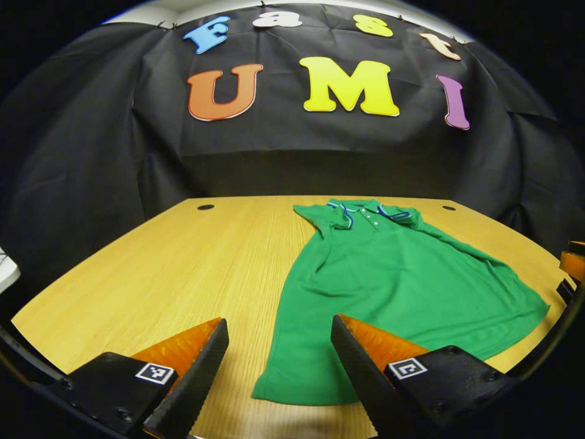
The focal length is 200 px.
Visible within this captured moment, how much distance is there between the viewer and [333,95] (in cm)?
51.9

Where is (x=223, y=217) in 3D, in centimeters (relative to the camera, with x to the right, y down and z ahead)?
(-17.7, -0.7, 47.8)

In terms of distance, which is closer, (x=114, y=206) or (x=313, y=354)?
(x=313, y=354)

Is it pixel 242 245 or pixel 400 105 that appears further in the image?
pixel 400 105

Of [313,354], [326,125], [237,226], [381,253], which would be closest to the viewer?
[313,354]

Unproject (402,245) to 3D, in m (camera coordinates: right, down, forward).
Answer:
(0.207, 0.053, 0.321)

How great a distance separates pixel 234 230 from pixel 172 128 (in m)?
0.535

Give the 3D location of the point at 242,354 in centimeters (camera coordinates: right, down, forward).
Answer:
(-4.6, 14.9, 14.3)

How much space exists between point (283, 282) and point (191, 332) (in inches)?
6.78

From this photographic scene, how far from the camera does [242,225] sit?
17.03 inches

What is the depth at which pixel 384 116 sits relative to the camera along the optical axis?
0.530 metres

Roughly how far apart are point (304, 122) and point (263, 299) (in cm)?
59.0

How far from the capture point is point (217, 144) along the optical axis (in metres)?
0.589

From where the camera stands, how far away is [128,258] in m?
0.275

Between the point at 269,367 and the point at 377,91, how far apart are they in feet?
2.676

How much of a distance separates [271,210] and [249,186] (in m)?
0.192

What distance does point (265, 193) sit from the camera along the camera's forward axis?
0.667 metres

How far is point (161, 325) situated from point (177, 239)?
0.242 m

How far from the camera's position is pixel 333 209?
1.664 feet

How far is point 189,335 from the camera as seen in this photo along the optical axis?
0.087m

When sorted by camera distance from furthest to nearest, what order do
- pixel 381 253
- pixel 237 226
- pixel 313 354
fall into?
pixel 237 226, pixel 381 253, pixel 313 354

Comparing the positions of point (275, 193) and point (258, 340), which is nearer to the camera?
point (258, 340)

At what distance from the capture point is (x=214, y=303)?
210 mm
